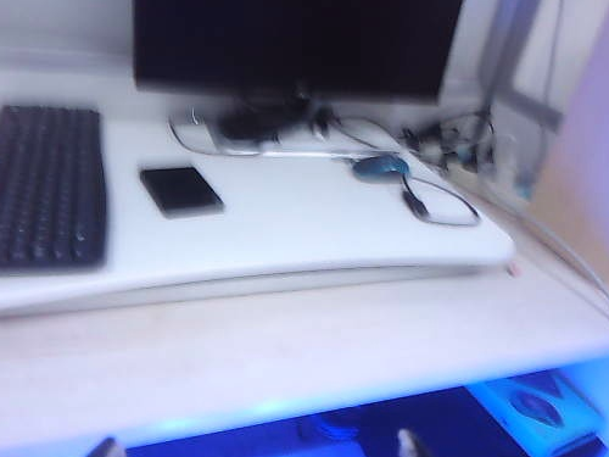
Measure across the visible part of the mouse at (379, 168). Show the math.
Real span ≈ 9.1 cm
Endpoints: (352, 170), (408, 166)
Span in pixels = sqrt((408 - 352)^2 + (170 - 166)^2) = 56 px
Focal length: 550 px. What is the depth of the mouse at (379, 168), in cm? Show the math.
Depth = focal length * real span / span in pixels = 550 * 9.1 / 56 = 89.4 cm
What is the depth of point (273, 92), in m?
0.92
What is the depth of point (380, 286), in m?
0.75
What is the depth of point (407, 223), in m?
0.79
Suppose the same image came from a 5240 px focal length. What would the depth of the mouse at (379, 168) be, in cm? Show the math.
Depth = focal length * real span / span in pixels = 5240 * 9.1 / 56 = 851.5 cm
